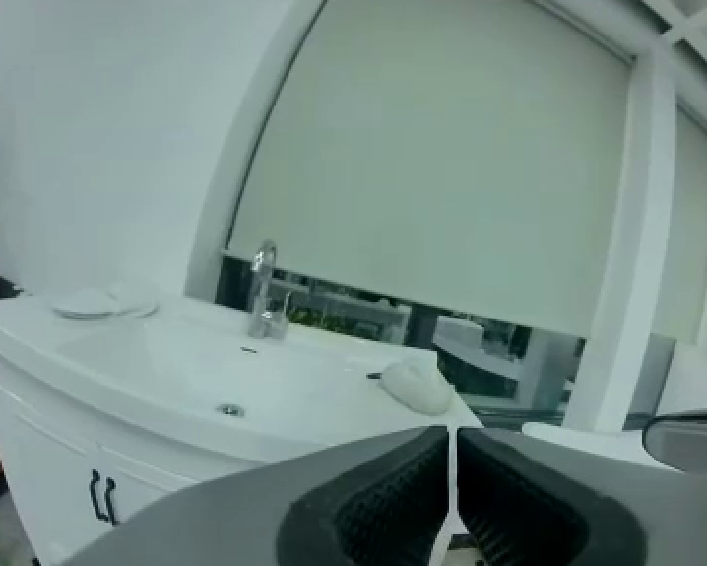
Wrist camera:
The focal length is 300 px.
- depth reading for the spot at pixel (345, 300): 1.623 meters
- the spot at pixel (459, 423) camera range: 0.523 meters
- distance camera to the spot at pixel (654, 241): 0.861 meters
